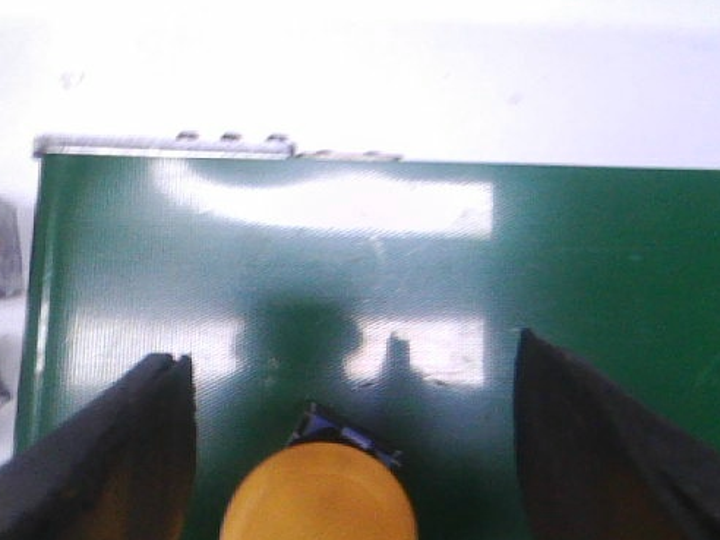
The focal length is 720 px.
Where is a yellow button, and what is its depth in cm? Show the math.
Location: (319, 518)
Edges: (224, 522), (417, 533)
Apparent span = √((417 − 224)² + (533 − 522)²) = 193 px
Real span ≈ 4.1 cm
Depth = focal length × real span / apparent span = 720 × 4.1 / 193 = 15.3 cm
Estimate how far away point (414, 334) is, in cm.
21.5
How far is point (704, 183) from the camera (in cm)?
22.4
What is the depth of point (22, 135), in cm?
28.5
